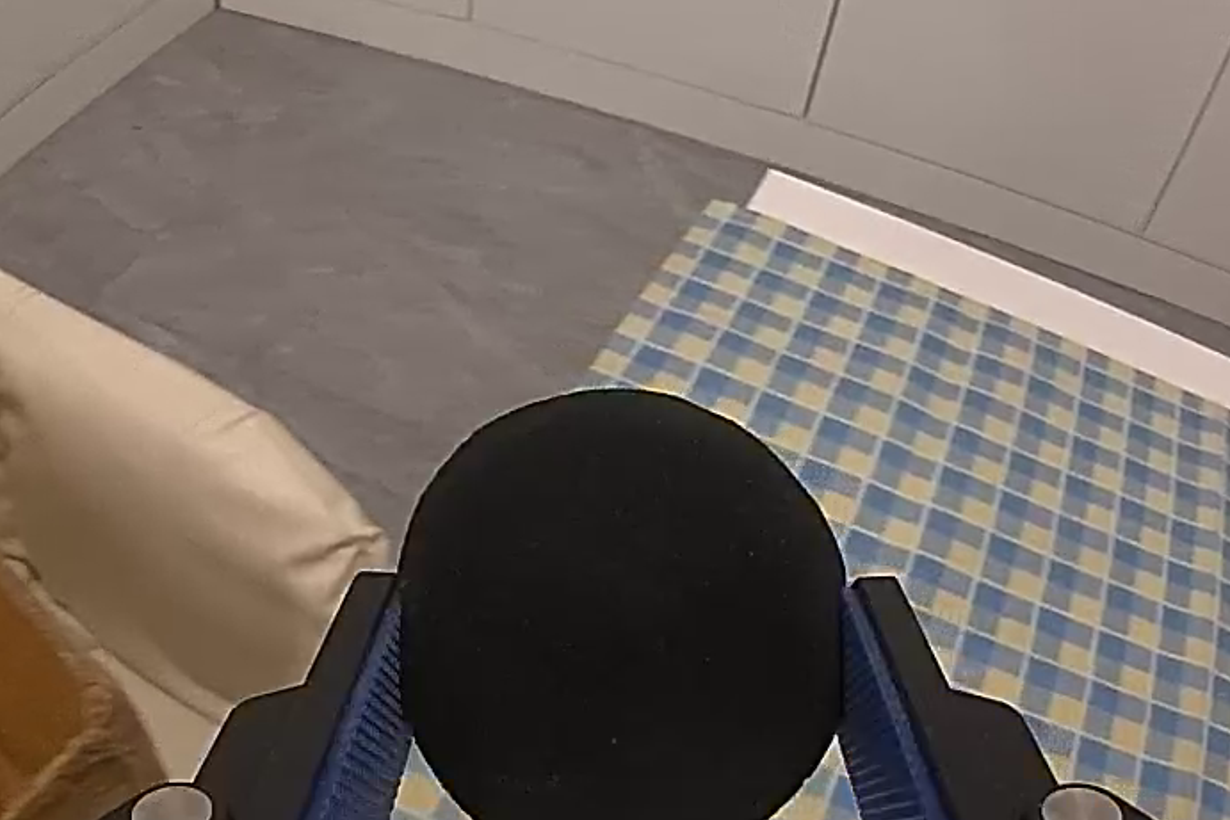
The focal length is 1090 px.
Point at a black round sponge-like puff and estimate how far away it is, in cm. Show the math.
Pixel: (620, 593)
Edges: (403, 630), (839, 630)
Span in the image = 839 − 403 = 436 px
Real span ≈ 4.4 cm
Depth = focal length × real span ÷ span in the image = 1090 × 4.4 ÷ 436 = 11.0 cm
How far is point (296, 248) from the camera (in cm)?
119.3
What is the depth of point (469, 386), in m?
1.088
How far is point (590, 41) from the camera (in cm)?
140.3
